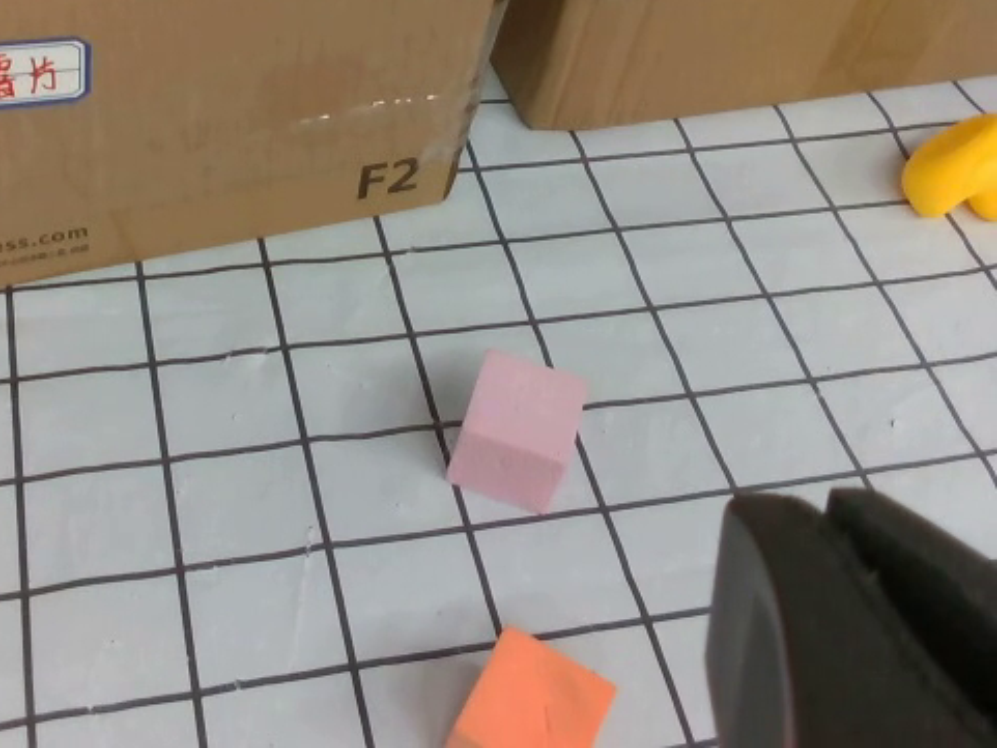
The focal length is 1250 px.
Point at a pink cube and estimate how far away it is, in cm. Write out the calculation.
Pixel: (525, 411)
Opposite edges: (498, 501), (542, 365)
Size in pixels = √((542 − 498)² + (501 − 365)²) = 143 px
Physical size ≈ 4.8 cm
Depth = focal length × physical size ÷ size in pixels = 1250 × 4.8 ÷ 143 = 42.0 cm
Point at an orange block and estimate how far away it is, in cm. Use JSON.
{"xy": [533, 697], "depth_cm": 34.0}
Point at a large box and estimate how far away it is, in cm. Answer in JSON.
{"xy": [272, 79], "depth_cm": 41.1}
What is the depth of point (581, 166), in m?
0.523
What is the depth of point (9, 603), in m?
0.380
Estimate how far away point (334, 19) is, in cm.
39.9
